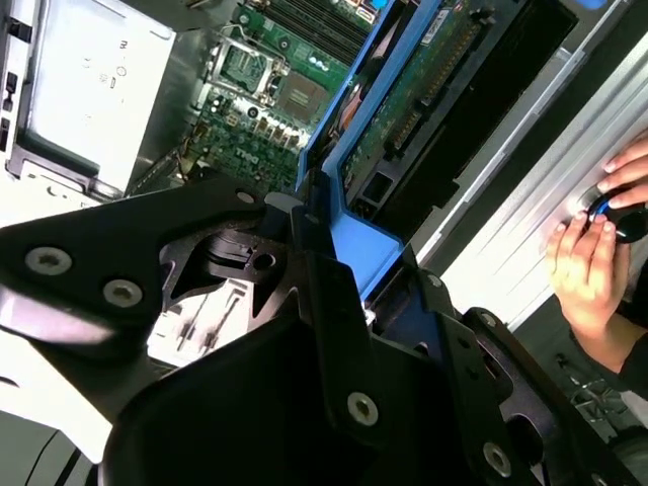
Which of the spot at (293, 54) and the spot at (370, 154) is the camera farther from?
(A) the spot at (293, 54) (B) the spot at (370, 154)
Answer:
(A)
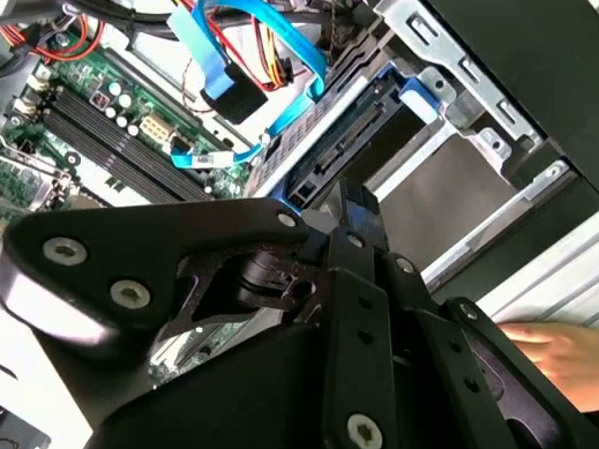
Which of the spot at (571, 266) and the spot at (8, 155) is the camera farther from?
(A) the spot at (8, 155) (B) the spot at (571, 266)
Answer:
(B)
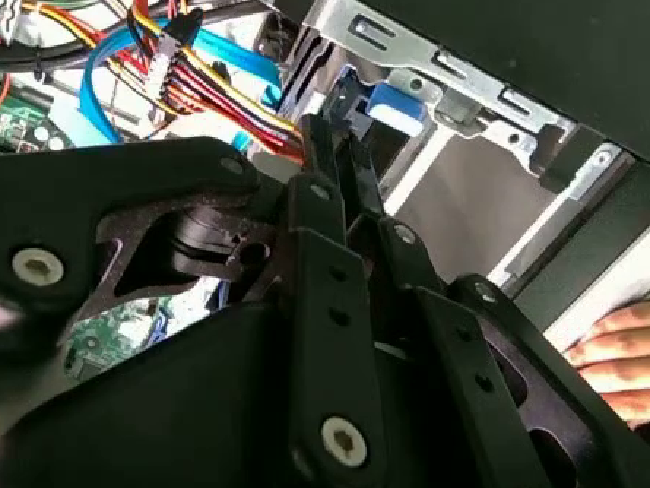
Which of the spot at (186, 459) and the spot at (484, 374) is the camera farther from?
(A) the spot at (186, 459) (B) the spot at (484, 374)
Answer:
(B)
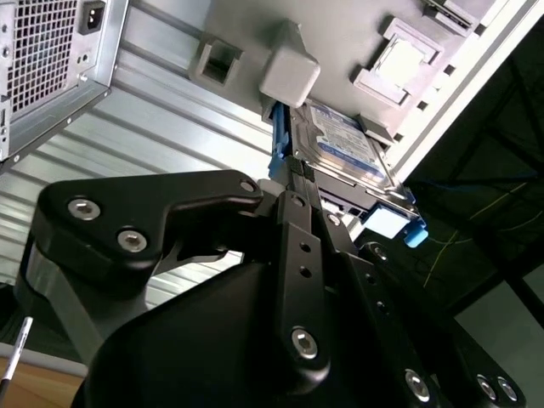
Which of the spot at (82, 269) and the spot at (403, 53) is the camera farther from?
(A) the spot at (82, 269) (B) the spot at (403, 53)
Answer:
(B)
